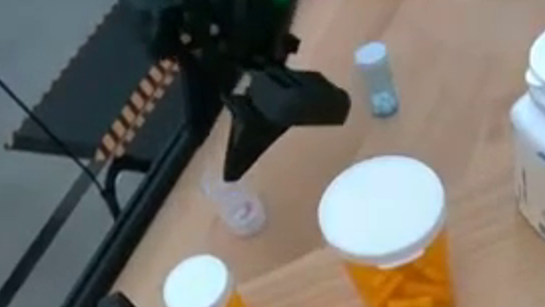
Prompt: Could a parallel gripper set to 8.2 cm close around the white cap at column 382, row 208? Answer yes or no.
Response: Yes.

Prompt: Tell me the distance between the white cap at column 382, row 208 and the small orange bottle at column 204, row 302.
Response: Straight line: 7.2 cm.

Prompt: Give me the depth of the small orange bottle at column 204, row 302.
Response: Roughly 23.6 cm.

